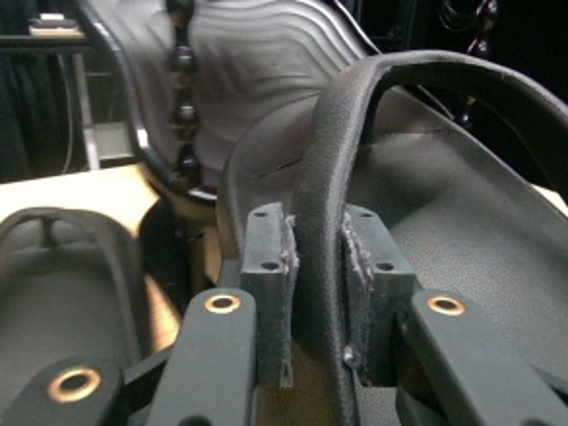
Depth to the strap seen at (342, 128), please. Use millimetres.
roughly 126 millimetres
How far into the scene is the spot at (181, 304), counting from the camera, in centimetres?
roughly 29.9 centimetres
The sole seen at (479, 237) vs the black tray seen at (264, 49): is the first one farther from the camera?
no
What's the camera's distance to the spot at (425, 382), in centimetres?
roughly 6.7 centimetres
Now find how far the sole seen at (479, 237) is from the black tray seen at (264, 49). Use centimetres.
roughly 26.3 centimetres
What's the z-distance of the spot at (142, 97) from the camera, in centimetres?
roughly 28.1 centimetres
